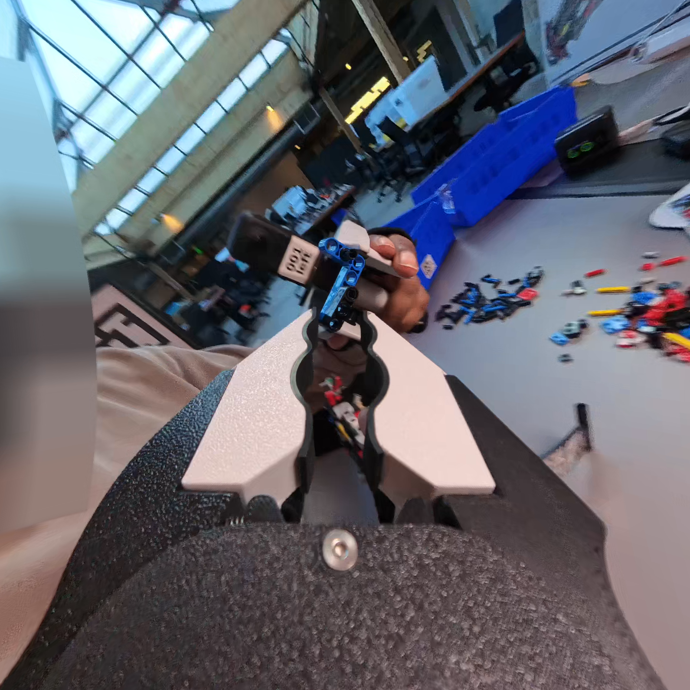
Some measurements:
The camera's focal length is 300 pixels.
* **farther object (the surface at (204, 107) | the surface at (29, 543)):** surface at (204, 107)
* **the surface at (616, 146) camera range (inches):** 18.7
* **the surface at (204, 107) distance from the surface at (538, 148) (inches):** 205.6
